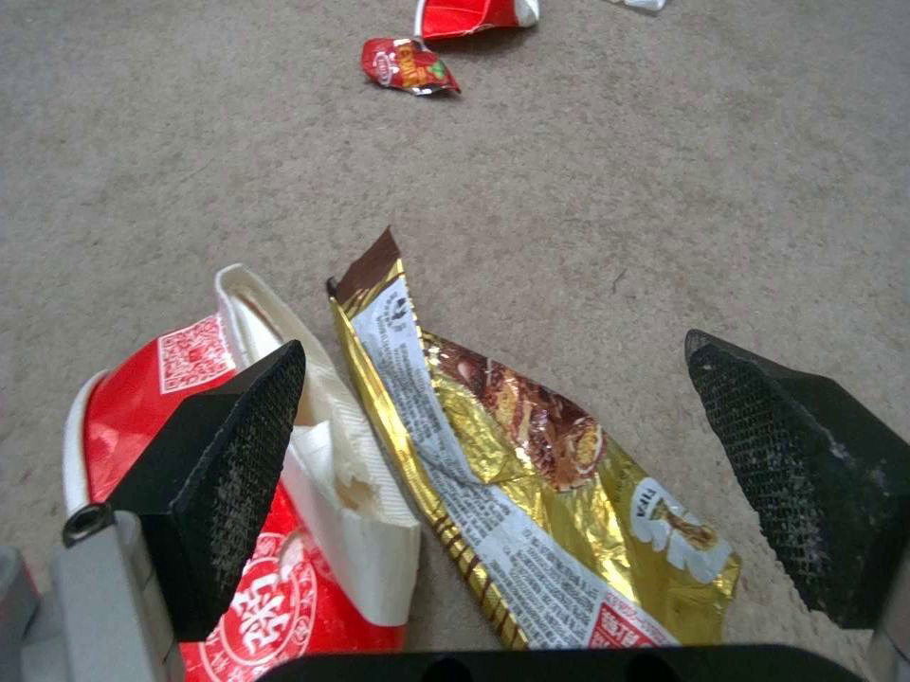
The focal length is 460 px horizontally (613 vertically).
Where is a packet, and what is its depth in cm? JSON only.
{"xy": [403, 64], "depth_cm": 32.7}
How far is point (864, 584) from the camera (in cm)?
7.4
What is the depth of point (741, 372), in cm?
10.2
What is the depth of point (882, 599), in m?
0.075
